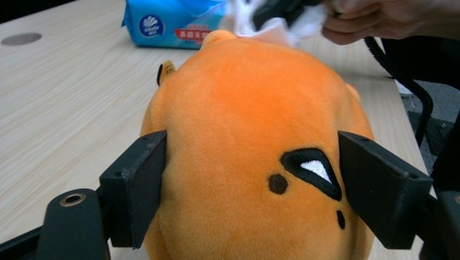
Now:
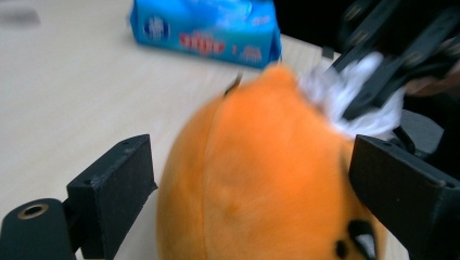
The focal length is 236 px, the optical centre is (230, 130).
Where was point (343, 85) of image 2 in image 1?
moved
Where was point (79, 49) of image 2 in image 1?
[81, 59]
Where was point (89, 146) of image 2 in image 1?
[99, 145]
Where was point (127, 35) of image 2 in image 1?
[126, 40]
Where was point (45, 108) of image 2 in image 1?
[54, 116]
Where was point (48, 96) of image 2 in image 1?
[56, 105]
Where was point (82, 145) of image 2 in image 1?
[93, 145]
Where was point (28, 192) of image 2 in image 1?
[47, 192]
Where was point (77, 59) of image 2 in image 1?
[80, 68]
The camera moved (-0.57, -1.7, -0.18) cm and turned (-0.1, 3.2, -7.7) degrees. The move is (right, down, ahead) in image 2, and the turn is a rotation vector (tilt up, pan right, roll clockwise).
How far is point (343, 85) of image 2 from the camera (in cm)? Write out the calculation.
Same point in image 1: it moved, so can't triangulate
Depth by eye ≈ 11.6 cm
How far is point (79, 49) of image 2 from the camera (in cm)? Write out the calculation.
Same point in image 1: (81, 59)
Lens distortion: small
Without the rotation = (81, 59) rotated by (0.1, -3.2, 7.7) degrees = (73, 35)
Disparity in y = 35 - 49 = -14 px
Pixels from centre = 35 - 130 = -95 px
Depth = (focal length · move down - pixels from centre · move ahead) / disparity = (236 · (-1.7) - (-95) · (-0.18)) / (-14) = (-401.2 - 17.1) / (-14) = -418.3 / (-14) = 29.9 cm
